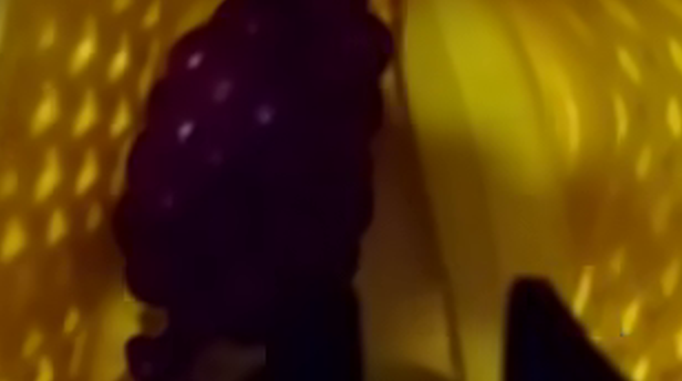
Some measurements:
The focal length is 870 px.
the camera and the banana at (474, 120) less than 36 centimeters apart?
Yes

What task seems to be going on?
A gripper seems to be picking up or placing toy-like grapes in a yellow basket.

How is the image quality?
Dim and blurry

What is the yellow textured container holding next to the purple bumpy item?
Banana

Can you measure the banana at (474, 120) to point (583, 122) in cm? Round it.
3 centimeters

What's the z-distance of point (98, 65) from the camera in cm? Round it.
17 centimeters

